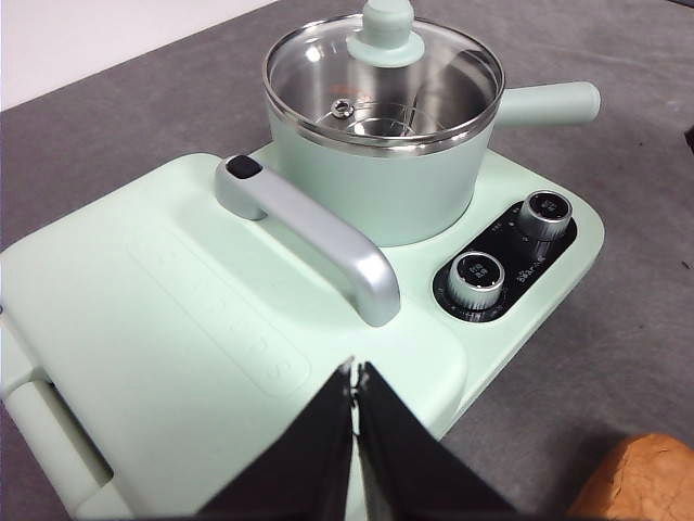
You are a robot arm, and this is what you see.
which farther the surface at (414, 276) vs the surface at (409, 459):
surface at (414, 276)
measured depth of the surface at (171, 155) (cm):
49.7
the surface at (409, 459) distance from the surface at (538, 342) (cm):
31.4
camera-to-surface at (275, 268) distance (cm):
29.5
